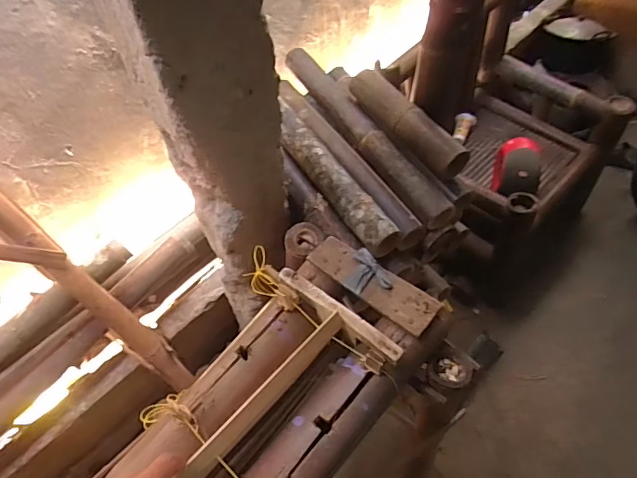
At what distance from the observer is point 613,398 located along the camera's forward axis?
1.513m

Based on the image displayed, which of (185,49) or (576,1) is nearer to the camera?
(185,49)

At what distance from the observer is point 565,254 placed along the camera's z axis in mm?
1558

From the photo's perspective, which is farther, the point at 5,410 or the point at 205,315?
the point at 205,315

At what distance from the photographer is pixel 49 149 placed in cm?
124.8

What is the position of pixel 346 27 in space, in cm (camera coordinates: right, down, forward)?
(11.4, -84.3, 183.4)

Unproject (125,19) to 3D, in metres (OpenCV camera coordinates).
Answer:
(-0.220, -0.250, 0.524)

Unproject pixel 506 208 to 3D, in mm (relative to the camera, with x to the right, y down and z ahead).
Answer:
(516, -84, 1261)

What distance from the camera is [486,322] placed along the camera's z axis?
1.580 m

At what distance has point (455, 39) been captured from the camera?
1537mm

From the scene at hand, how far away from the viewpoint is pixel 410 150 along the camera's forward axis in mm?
903

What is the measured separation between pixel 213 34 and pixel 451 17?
120.1cm

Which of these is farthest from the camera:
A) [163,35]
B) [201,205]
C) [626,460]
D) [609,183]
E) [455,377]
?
[609,183]

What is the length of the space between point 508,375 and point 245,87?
1346 millimetres

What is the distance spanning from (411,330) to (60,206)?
122.5 centimetres

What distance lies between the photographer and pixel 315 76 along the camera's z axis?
1093 mm

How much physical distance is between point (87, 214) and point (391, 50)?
1.287 meters

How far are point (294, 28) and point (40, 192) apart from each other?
0.981m

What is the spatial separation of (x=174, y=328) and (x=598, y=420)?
1378mm

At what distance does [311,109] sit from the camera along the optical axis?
1.066 meters

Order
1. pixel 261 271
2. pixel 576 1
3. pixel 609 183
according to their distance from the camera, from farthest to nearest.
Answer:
pixel 576 1 → pixel 609 183 → pixel 261 271

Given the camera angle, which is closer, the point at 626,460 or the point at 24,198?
the point at 24,198

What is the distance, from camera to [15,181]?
1.228m
